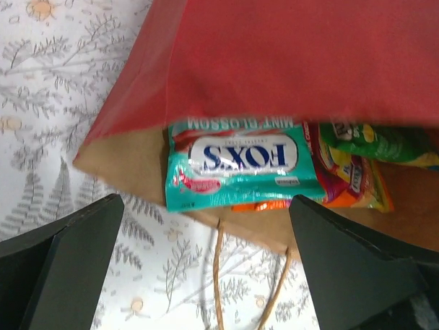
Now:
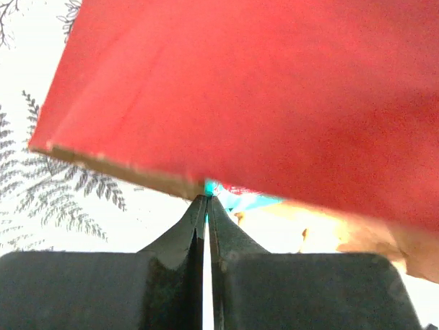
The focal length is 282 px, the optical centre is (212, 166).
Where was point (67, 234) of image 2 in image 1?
[129, 237]
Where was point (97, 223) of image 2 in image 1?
[145, 231]
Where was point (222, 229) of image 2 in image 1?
on the gripper
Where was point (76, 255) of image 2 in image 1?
on the gripper
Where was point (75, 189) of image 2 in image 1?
[132, 210]
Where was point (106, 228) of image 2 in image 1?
[151, 234]
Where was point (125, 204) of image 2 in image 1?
[162, 219]
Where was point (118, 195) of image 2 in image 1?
[157, 213]
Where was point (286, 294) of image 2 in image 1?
on the gripper
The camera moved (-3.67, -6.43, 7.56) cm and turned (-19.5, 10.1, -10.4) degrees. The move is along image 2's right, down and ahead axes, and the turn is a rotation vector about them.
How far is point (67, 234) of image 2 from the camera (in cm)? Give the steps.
In image 1: (129, 237)
Lens distortion: small
Corrected for the turn = (129, 237) rotated by (19.5, -10.1, 10.4) degrees = (70, 120)
Disparity in y = 120 − 234 = -114 px
Pixels from centre = 120 − 166 = -46 px
Depth = (focal length × move down − pixels from centre × move ahead) ÷ disparity = (282 × (-6.43) − (-46) × 7.56) ÷ (-114) = (-1813.26 − (-347.76)) ÷ (-114) = -1465.5 ÷ (-114) = 12.9 cm
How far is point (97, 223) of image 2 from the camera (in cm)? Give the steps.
In image 1: (145, 231)
Lens distortion: small
Corrected for the turn = (145, 231) rotated by (19.5, -10.1, 10.4) degrees = (88, 116)
Disparity in y = 116 − 223 = -107 px
Pixels from centre = 116 − 166 = -50 px
Depth = (focal length × move down − pixels from centre × move ahead) ÷ disparity = (282 × (-6.43) − (-50) × 7.56) ÷ (-107) = (-1813.26 − (-378)) ÷ (-107) = -1435.26 ÷ (-107) = 13.4 cm
